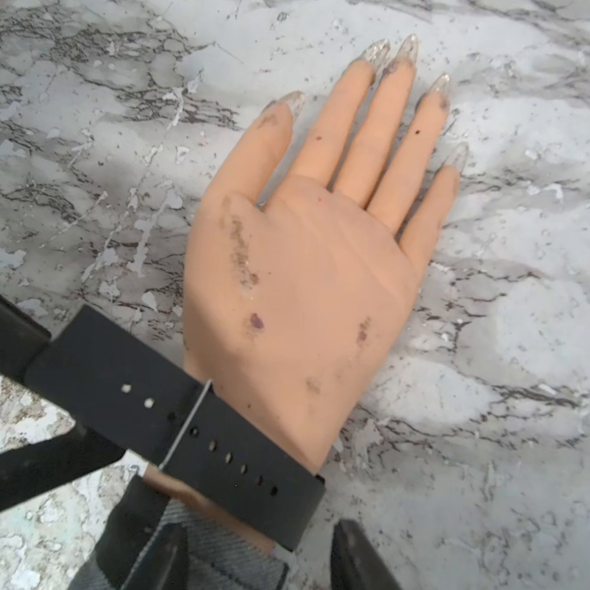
shift to point the jaws at the strap - left 2.0 centimetres, up 3.2 centimetres
the strap depth - 8.7 centimetres
